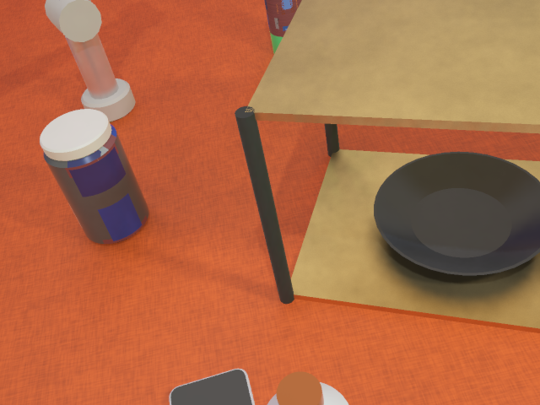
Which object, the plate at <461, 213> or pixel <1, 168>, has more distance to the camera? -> Pixel <1, 168>.
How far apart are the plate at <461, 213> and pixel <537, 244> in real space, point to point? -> ~0.090 m.
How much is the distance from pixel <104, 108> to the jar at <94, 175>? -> ~0.274 m.
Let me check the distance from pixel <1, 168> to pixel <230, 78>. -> ~0.365 m.
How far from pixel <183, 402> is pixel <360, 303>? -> ~0.193 m.
